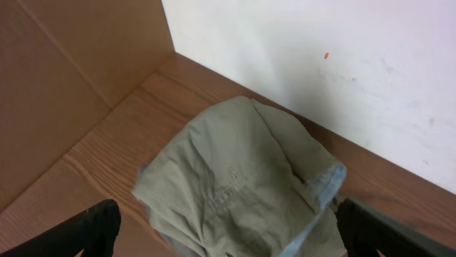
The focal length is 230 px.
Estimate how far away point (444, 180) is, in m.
0.410
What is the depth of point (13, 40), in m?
0.301
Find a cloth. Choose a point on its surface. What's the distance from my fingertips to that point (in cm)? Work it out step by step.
Where the fingertips would meet: at (227, 210), depth ≈ 9.5 cm
Cloth: at (233, 186), depth ≈ 37.1 cm
Ahead = object depth - fingertip depth = 37.1 - 9.5 = 27.6 cm
Right of the fingertips ≈ 0.6 cm
Down from the fingertips ≈ 5.9 cm
Total distance = √(ahead² + right² + down²) = √(27.6² + 0.6² + 5.9²) = 28.2 cm
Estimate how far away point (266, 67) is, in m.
0.452
